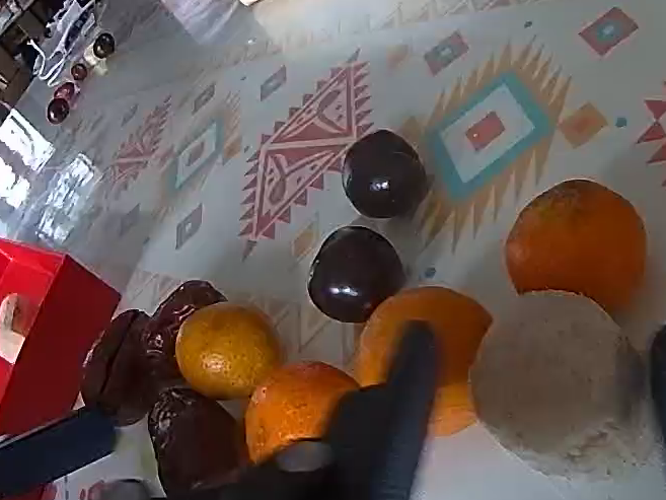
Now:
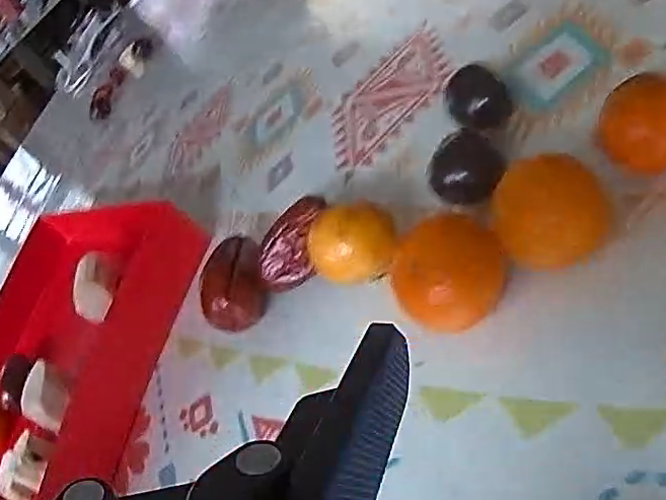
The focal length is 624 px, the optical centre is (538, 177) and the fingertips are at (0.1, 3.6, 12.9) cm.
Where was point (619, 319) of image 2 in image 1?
out of view
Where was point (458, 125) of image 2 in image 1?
[353, 213]
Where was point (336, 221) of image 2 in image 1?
[204, 329]
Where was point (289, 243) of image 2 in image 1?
[166, 340]
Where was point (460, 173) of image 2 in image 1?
[341, 286]
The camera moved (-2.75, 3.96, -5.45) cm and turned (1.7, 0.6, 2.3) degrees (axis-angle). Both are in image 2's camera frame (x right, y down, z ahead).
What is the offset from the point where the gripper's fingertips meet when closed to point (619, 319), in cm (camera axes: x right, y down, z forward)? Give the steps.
In image 1: out of view, so can't triangulate
Estimated depth ≈ 17.8 cm
Right of the camera ≈ 2.4 cm
Down from the camera ≈ 4.2 cm
Offset = (right, down, depth) - fingertips = (2.4, 4.2, 17.8) - (0.1, 3.6, 12.9) = (2.3, 0.6, 4.9) cm
Would closing now pinch that exact spot? no
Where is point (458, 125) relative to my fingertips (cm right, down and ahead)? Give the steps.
In image 1: (353, 213)
Lens distortion: small
Corrected for the turn = (353, 213) rotated by (-1.7, -0.6, -2.3) degrees = (347, 239)
Parallax in y = 239 - 125 = 114 px
Pixels from centre = 239 - 177 = 62 px
Depth = (focal length * move down - pixels from centre * move ahead) / parallax = (624 * 3.96 - 62 * (-5.45)) / 114 = (2471.04 - (-337.9)) / 114 = 2808.94 / 114 = 24.6 cm
Right of the camera = (x - centre x) * depth / focal length = (458 - 538) * 24.6 / 624 = -3.2 cm
Down from the camera = (y - centre y) * depth / focal length = (125 - 177) * 24.6 / 624 = -2.1 cm
Offset = (right, down, depth) - fingertips = (-3.2, -2.1, 24.6) - (0.1, 3.6, 12.9) = (-3.3, -5.7, 11.7) cm
Would closing now pinch that exact spot? no
